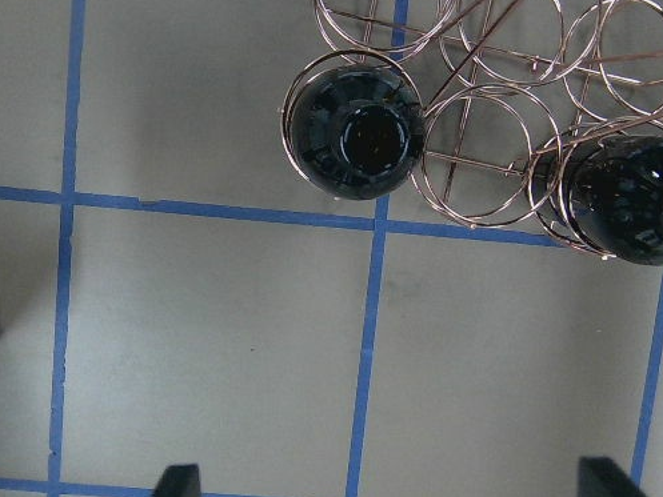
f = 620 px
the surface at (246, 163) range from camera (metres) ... 0.477
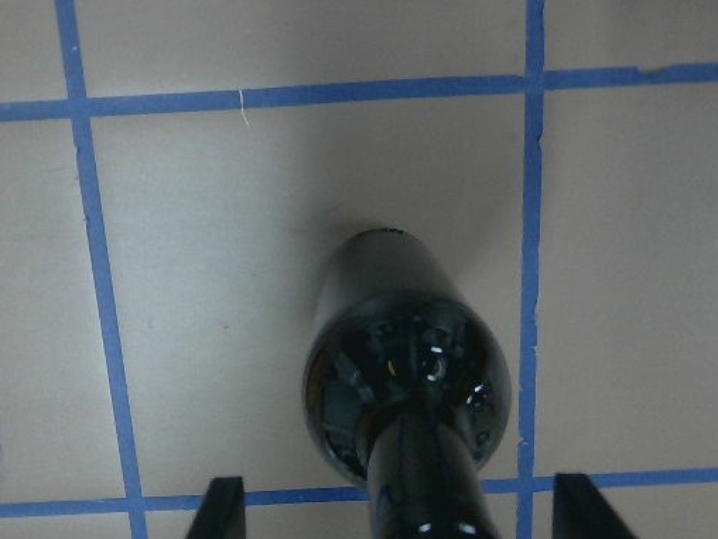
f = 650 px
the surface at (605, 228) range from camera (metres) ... 0.363
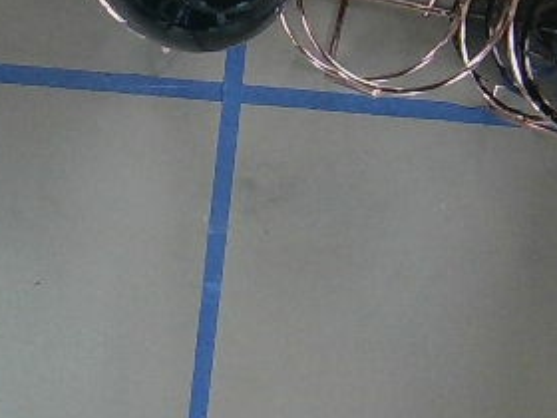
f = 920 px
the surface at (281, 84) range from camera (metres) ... 0.472
